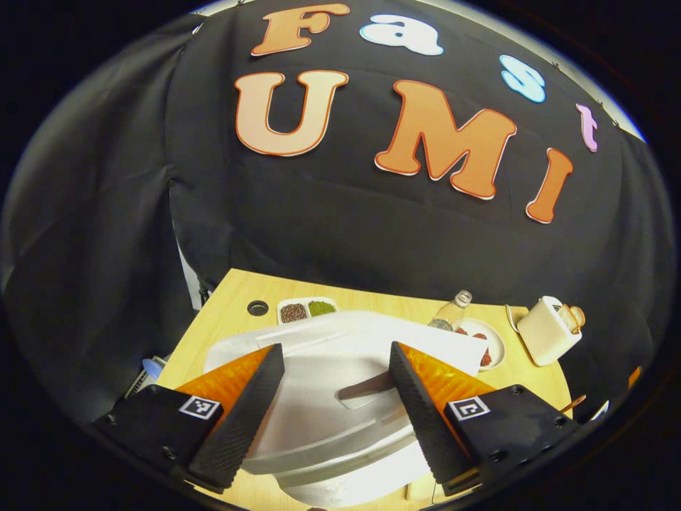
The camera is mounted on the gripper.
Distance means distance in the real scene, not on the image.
The spot at pixel (313, 115) is how far from the spot at pixel (444, 373)? Tell me briefly. Close to 0.618 m.
The spot at pixel (372, 193) is how far from the spot at pixel (320, 198)? Tell me briefly. Close to 0.144 m.
The spot at pixel (342, 167) is how far from the spot at pixel (413, 421)? Tell me briefly. Close to 0.590 m.
